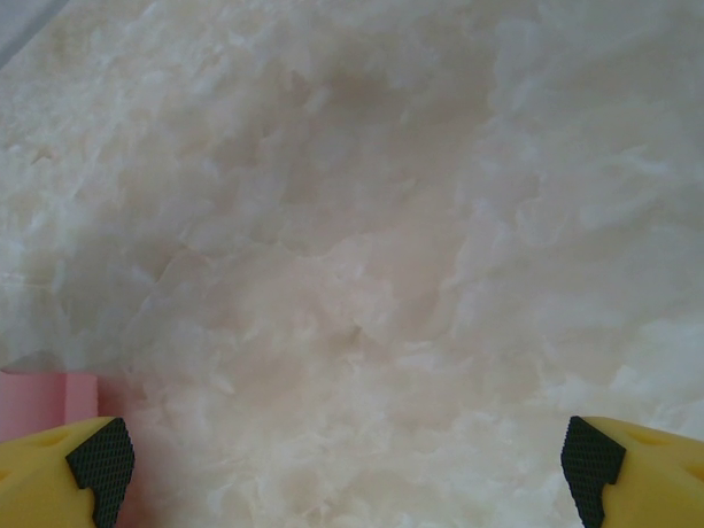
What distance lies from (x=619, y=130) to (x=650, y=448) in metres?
0.152

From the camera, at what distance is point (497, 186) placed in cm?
20.4

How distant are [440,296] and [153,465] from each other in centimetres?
20.5

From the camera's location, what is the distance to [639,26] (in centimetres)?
18.6

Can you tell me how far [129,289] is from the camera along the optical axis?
29.8 cm

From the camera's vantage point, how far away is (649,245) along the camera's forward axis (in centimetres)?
17.6

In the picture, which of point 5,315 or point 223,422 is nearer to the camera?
point 223,422

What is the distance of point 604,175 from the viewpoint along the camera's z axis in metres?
0.186

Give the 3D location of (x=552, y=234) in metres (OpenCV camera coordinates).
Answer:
(0.085, -0.012, 0.191)

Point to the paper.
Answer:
(46,403)

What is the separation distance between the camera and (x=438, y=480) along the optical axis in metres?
0.199

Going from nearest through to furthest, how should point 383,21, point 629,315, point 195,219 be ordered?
1. point 629,315
2. point 383,21
3. point 195,219

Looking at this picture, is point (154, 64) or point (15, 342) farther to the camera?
point (15, 342)

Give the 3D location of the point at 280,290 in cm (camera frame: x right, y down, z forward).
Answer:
(-3.9, 1.5, 24.6)

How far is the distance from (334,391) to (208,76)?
8.37 inches

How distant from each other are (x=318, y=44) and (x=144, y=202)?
0.154m

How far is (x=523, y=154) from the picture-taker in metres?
0.200

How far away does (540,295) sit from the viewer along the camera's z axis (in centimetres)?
19.0
